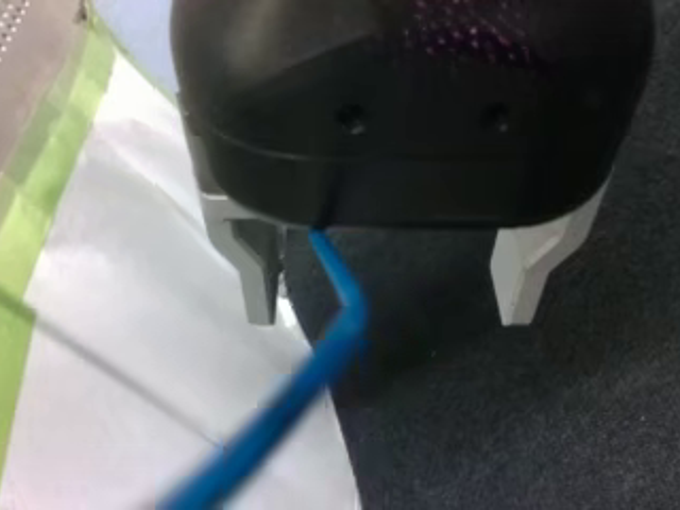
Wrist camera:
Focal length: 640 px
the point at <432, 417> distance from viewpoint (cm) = 61
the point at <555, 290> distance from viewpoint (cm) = 60
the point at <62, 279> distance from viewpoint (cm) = 38
